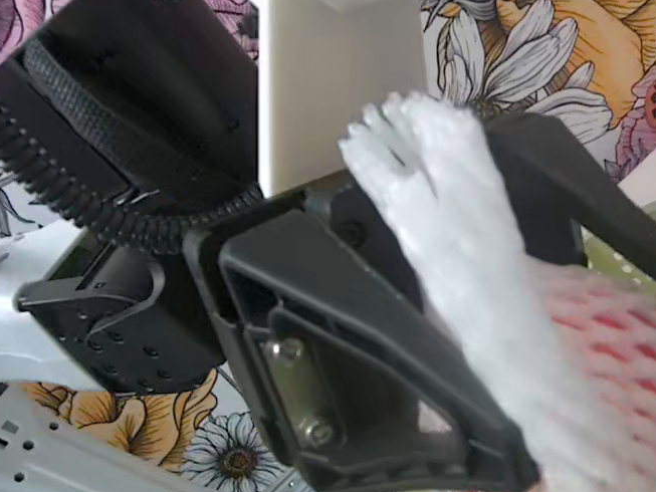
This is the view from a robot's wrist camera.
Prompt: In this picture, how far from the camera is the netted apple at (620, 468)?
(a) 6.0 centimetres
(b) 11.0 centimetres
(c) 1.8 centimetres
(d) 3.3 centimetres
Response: b

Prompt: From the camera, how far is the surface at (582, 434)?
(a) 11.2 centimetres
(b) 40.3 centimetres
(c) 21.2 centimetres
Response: a

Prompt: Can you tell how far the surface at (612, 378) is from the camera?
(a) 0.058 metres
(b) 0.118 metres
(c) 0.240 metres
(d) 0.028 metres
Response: b

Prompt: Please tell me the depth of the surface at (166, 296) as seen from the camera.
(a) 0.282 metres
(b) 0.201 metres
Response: a

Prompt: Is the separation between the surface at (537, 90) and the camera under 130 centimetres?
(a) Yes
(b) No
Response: a

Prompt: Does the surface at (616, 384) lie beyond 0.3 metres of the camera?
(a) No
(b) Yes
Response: a

